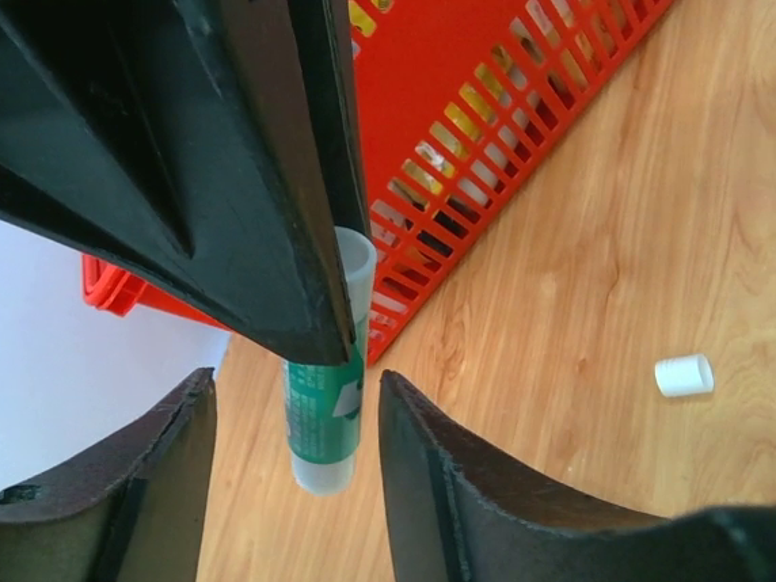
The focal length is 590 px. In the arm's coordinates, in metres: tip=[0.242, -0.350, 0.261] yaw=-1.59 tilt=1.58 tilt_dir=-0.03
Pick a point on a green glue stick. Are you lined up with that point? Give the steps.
Green glue stick: at (322, 387)
Where the gripper would land, going straight down: (700, 572)
Error right in the picture ≈ 0.016 m (measured in the arm's xy plane; from this camera angle, the point appears left of the landing spot)
Error up in the picture ≈ -0.012 m (measured in the arm's xy plane; from this camera angle, the point appears above the landing spot)
Picture right, in the arm's axes = (cos(yaw), sin(yaw)) = (cos(-1.59), sin(-1.59)) = (-0.019, -1.000)
Picture up, in the arm's axes = (-sin(yaw), cos(yaw)) = (1.000, -0.019)
Move = error right × picture right + error up × picture up = 0.016 × (-0.019, -1.000) + (-0.012) × (1.000, -0.019) = (-0.012, -0.016) m
Target = tip + move = (0.242, -0.350) + (-0.012, -0.016) = (0.230, -0.366) m
Length of the move = √((-0.012)² + (-0.016)²) = 0.02000 m
Lined up (within 0.02 m)? 0.02000 ≥ 0.02, so no
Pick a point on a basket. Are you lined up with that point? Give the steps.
Basket: at (485, 59)
Where the gripper would land, going straight down: (700, 572)
Error right in the picture ≈ 0.035 m (measured in the arm's xy plane; from this camera angle, the point appears left of the landing spot)
Error up in the picture ≈ 0.284 m
Picture right, in the arm's axes = (cos(yaw), sin(yaw)) = (cos(-1.59), sin(-1.59)) = (-0.019, -1.000)
Picture up, in the arm's axes = (-sin(yaw), cos(yaw)) = (1.000, -0.019)
Move = error right × picture right + error up × picture up = 0.035 × (-0.019, -1.000) + 0.284 × (1.000, -0.019) = (0.283, -0.040) m
Target = tip + move = (0.242, -0.350) + (0.283, -0.040) = (0.525, -0.390) m
Length of the move = √(0.283² + (-0.040)²) = 0.286 m
Lined up (within 0.02 m)? 0.286 ≥ 0.02, so no
